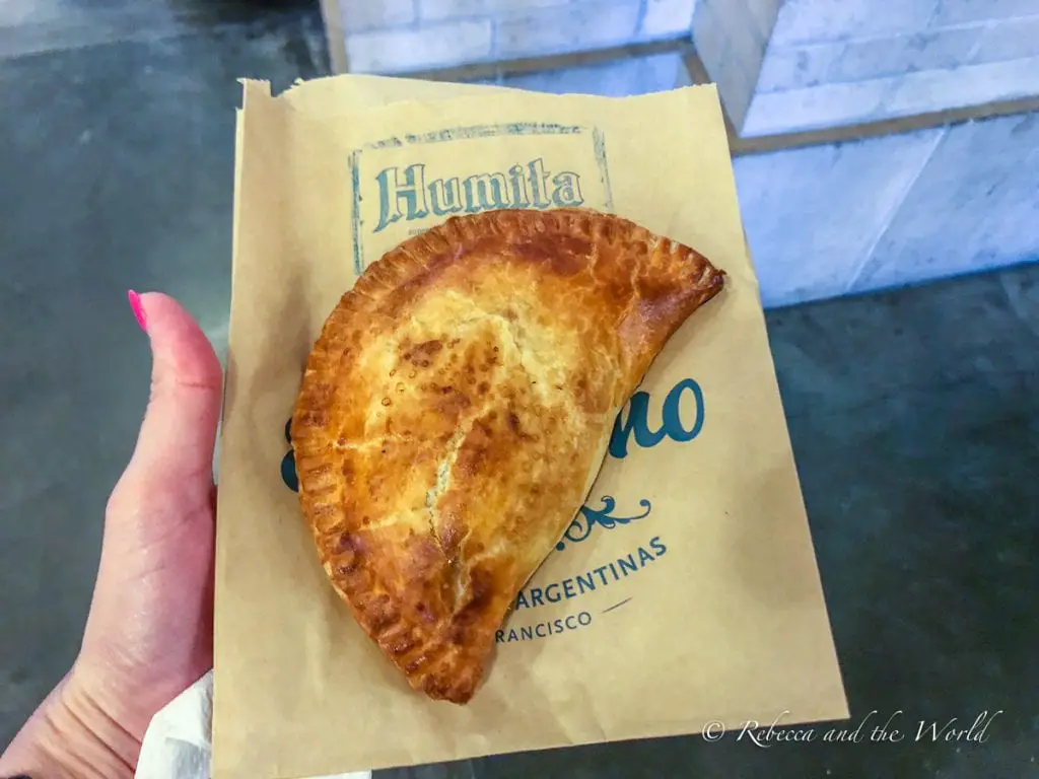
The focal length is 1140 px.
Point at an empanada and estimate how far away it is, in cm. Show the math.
Location: (474, 417)
Endpoints: (361, 624), (591, 213)
Span in the image = √((591 − 361)² + (624 − 213)²) = 471 px
Physical span ≈ 14.0 cm
Depth = focal length × physical span ÷ span in the image = 1140 × 14.0 ÷ 471 = 33.9 cm
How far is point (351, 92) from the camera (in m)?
0.38
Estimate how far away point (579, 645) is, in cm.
33.3
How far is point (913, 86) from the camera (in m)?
0.45
